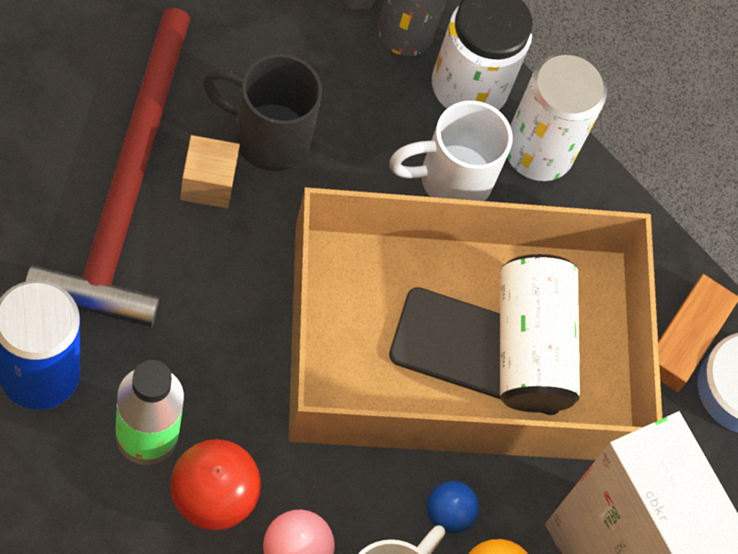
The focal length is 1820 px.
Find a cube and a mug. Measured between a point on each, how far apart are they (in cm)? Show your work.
Cube: pixel (209, 172), depth: about 156.3 cm
Mug: pixel (466, 142), depth: about 164.6 cm
Gap across the image: about 22.8 cm
Depth gap = 164.6 - 156.3 = 8.3 cm
Distance = sqrt(gap across the image^2 + depth gap^2) = sqrt(22.8^2 + 8.3^2) = 24.3 cm
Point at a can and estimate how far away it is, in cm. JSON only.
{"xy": [39, 345], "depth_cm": 139.3}
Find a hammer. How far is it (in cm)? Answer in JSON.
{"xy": [126, 191], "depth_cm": 156.4}
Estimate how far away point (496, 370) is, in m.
1.560
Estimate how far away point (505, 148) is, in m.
1.585
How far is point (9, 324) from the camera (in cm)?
139.6
